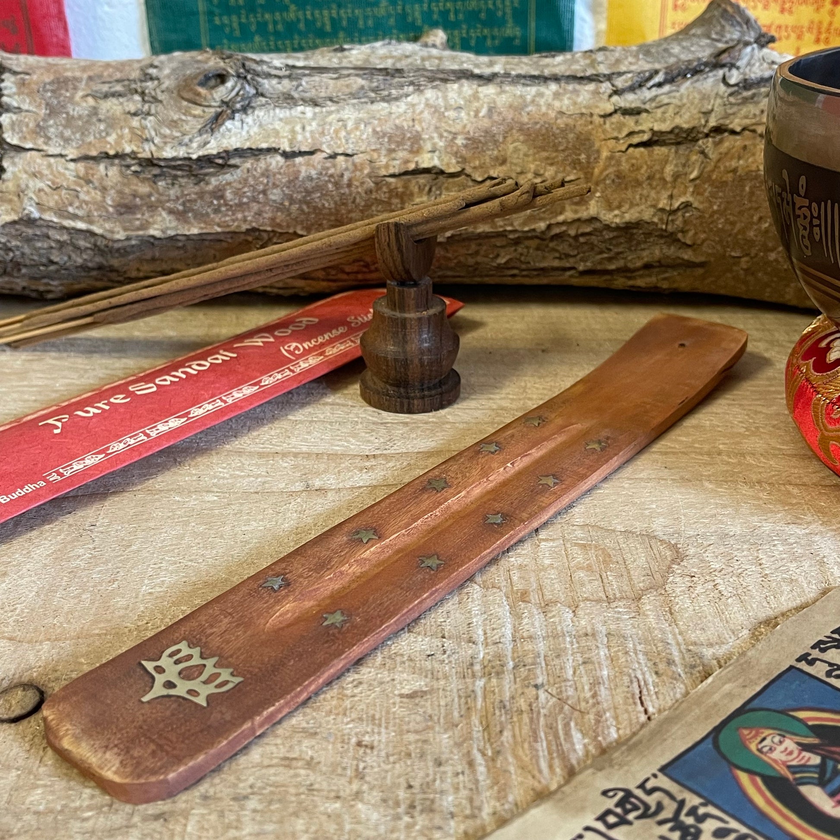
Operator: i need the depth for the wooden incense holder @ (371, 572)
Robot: ~34.5 centimeters.
